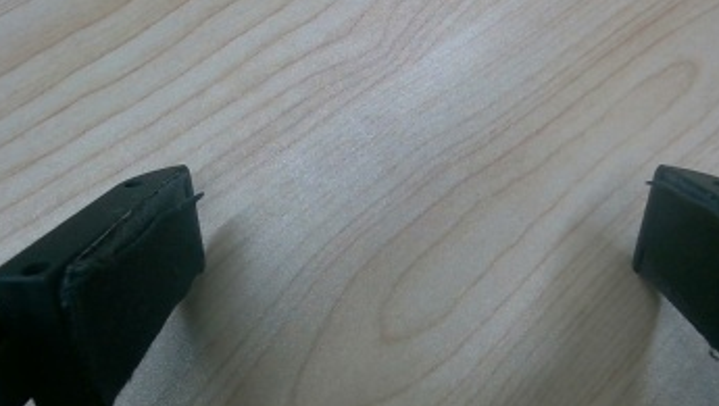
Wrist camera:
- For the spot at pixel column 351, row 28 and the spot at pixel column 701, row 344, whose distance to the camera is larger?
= spot at pixel column 351, row 28
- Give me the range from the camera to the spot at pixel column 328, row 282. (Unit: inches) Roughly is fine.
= 4
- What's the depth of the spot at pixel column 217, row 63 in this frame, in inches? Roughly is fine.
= 5
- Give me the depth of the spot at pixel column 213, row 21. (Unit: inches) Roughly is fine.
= 5
